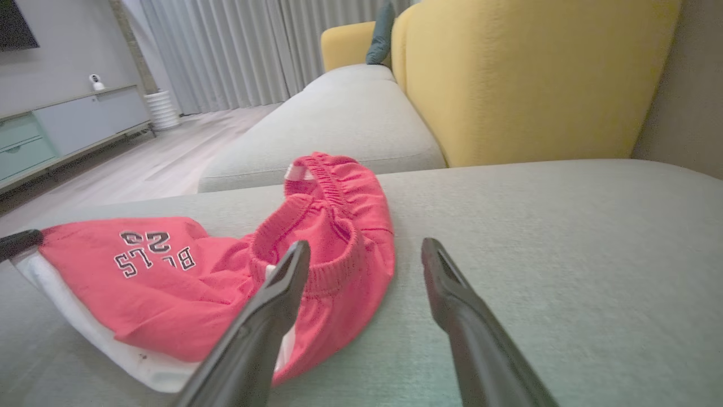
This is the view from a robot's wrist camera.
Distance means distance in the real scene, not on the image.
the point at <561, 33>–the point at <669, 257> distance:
35.3 centimeters
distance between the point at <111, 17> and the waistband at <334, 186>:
396.4 centimeters
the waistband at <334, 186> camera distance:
23.1 centimeters
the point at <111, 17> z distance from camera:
259.0 centimeters
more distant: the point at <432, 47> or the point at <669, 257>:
the point at <432, 47>
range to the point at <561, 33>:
38.2 centimeters
